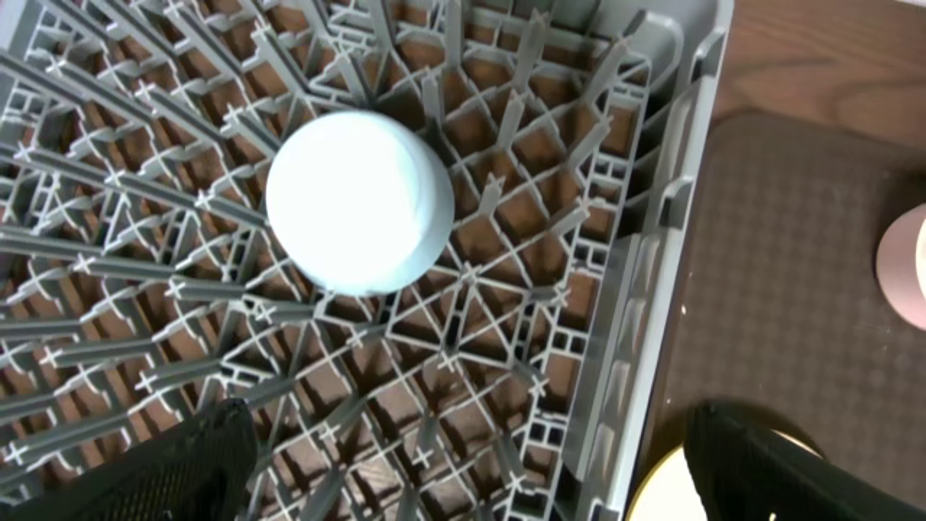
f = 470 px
In the photo, the grey dish rack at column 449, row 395 is found to the left of the gripper.
Along where the gripper points, the separation between its tips and the grey dish rack is eight inches.
